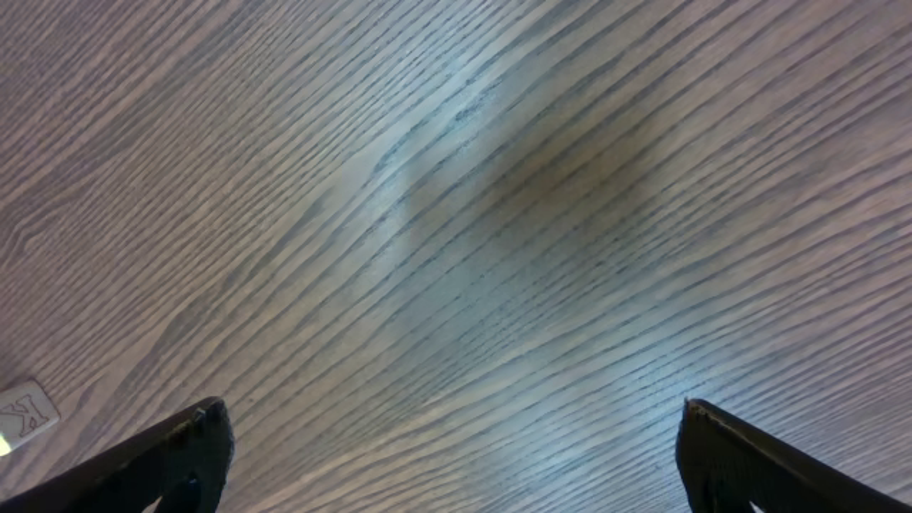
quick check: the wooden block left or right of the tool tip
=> left
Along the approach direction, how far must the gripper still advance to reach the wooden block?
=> 13.4 centimeters
